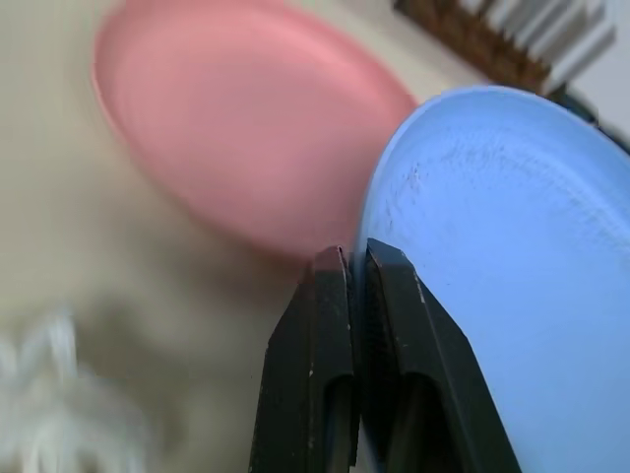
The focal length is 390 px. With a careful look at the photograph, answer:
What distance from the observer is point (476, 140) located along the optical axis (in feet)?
0.52

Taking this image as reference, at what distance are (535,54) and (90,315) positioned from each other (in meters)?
0.60

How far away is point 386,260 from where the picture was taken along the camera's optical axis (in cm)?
7.9

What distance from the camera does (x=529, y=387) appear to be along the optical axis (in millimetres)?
124

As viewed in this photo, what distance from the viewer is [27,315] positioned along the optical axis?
0.415 feet

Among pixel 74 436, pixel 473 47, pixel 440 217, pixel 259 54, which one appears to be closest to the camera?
pixel 74 436

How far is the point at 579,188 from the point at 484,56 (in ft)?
1.10

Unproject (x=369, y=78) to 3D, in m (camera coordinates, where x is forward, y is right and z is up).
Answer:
(0.288, 0.043, 0.114)

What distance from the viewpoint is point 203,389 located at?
136 mm

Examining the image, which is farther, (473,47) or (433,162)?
(473,47)

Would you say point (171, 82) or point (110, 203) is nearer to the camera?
point (110, 203)

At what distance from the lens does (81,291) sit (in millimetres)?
139

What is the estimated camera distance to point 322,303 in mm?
70

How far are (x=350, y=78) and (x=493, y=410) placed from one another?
0.887ft

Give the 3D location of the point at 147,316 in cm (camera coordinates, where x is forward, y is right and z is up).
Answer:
(14.4, -6.1, -3.1)

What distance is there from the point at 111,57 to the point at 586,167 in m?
0.23

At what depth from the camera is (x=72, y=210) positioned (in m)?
0.15

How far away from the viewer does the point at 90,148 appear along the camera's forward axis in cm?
17.0

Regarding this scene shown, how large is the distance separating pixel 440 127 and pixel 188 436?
0.14 metres

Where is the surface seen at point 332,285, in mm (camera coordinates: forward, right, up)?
(74, 4, -10)

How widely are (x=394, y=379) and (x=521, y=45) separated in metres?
0.59

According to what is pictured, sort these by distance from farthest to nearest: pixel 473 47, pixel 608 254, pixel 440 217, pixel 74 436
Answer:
pixel 473 47
pixel 608 254
pixel 440 217
pixel 74 436

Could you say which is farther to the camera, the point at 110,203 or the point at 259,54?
the point at 259,54
